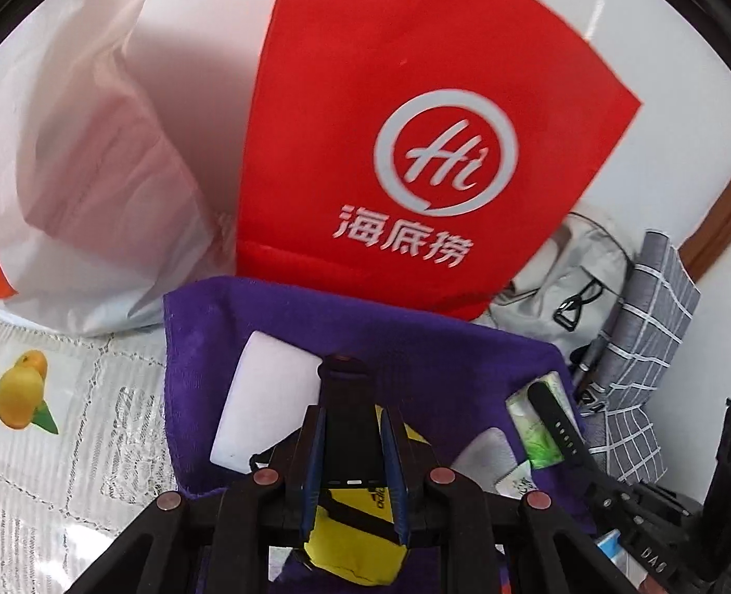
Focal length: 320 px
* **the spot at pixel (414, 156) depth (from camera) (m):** 0.168
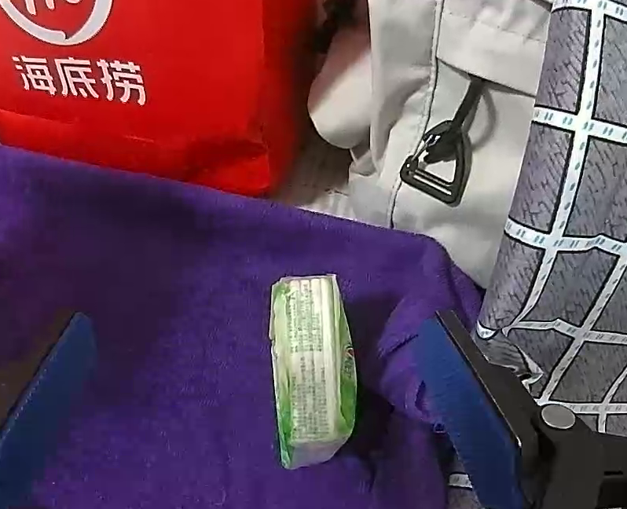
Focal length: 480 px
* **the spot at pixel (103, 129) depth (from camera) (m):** 0.262
